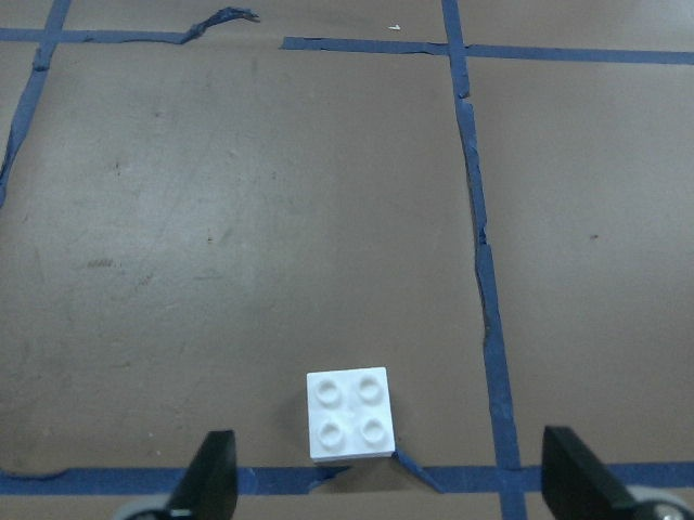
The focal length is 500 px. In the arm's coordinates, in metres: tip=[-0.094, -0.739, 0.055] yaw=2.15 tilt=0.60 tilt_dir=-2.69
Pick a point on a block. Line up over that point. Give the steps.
Block: at (350, 419)
Spot straight below the gripper: (376, 452)
Offset right in the picture ≈ -0.009 m
Offset up in the picture ≈ 0.012 m
Picture right, in the arm's axes = (cos(yaw), sin(yaw)) = (cos(2.15), sin(2.15)) = (-0.547, 0.837)
Picture up, in the arm's axes = (-sin(yaw), cos(yaw)) = (-0.837, -0.547)
Move = offset right × picture right + offset up × picture up = -0.009 × (-0.547, 0.837) + 0.012 × (-0.837, -0.547) = (-0.005, -0.014) m
Goal = tip + move = (-0.094, -0.739) + (-0.005, -0.014) = (-0.099, -0.753) m
Length of the move = √((-0.005)² + (-0.014)²) = 0.015 m
Lined up already (within 0.02 m)? 0.015 < 0.02, so yes
